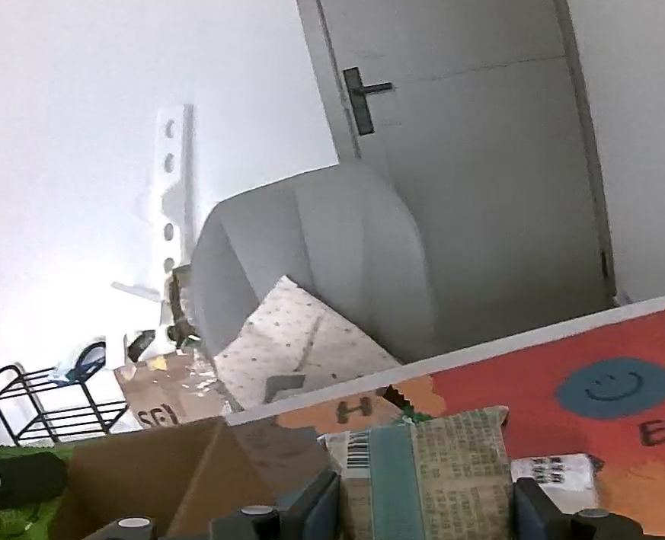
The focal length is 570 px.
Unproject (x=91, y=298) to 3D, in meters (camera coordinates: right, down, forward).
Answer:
(-0.948, 0.086, 2.092)

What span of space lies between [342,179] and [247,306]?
1.033 feet

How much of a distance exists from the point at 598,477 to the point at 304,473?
22.9cm

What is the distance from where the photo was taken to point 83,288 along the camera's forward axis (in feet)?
6.84

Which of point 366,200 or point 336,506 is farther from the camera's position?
point 366,200

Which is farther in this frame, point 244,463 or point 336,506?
point 244,463

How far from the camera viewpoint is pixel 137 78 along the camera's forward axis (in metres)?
1.88

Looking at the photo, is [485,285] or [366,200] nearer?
[366,200]

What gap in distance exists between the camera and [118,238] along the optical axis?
6.641 ft

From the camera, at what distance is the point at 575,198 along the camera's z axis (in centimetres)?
190.8

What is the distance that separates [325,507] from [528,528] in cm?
4.2

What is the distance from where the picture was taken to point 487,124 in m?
1.86

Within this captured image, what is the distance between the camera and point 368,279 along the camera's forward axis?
1.10 metres

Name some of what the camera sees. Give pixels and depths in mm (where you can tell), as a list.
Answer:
- box (171, 465): 354 mm
- white snack packet (555, 469): 299 mm
- teal band (398, 500)

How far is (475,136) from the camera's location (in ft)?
6.16

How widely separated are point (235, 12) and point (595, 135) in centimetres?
131.7

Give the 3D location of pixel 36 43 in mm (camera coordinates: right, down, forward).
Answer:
(-1157, -890, 1853)

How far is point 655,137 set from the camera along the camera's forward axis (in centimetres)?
135.9
